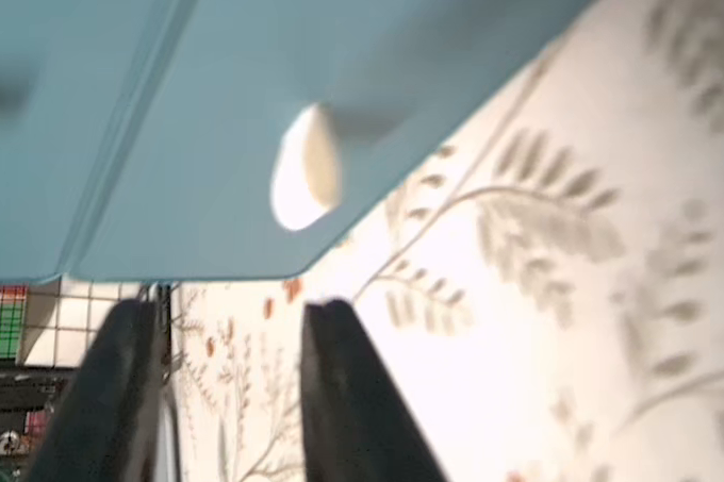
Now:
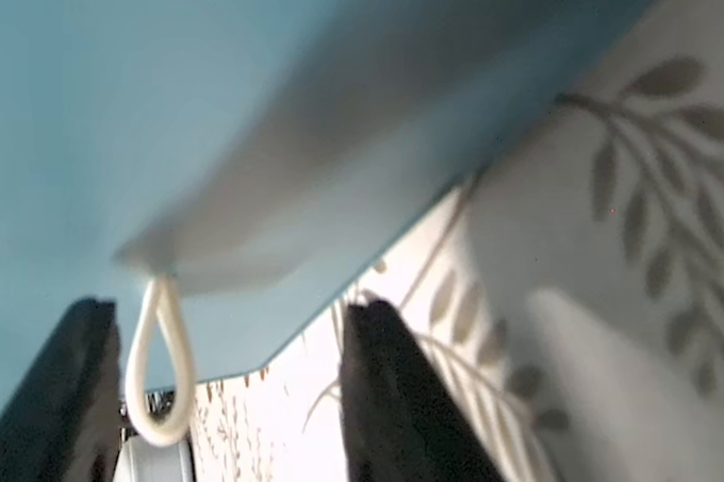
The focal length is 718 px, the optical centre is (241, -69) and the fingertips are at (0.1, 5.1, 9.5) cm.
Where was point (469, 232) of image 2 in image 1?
[539, 96]
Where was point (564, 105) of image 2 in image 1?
out of view
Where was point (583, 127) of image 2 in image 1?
out of view
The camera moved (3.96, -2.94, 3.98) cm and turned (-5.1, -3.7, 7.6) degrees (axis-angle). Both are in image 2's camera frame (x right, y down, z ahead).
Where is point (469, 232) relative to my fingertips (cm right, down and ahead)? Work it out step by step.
Same point in image 1: (539, 96)
Lens distortion: small
Corrected for the turn = (539, 96) rotated by (5.1, 3.7, -7.6) degrees = (606, -10)
Parallax in y = -10 - 232 = -242 px
Pixels from centre = -10 - (-69) = 59 px
Depth = (focal length · move down - pixels from centre · move ahead) / parallax = (718 · (-2.94) - 59 · 3.98) / (-242) = (-2110.92 - 234.82) / (-242) = -2345.74 / (-242) = 9.7 cm
Right of the camera ≈ 3.1 cm
Down from the camera ≈ 3.8 cm
Offset = (right, down, depth) - fingertips = (3.1, 3.8, 9.7) - (0.1, 5.1, 9.5) = (3.0, -1.3, 0.2) cm
Would the fingertips close on that exact spot? maybe
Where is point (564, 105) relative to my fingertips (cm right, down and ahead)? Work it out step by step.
Same point in image 1: out of view, so can't triangulate
Estimated depth ≈ 8.1 cm
Right of the camera ≈ 3.6 cm
Down from the camera ≈ 1.8 cm
Offset = (right, down, depth) - fingertips = (3.6, 1.8, 8.1) - (0.1, 5.1, 9.5) = (3.5, -3.3, -1.4) cm
Would the fingertips close on that exact spot? no
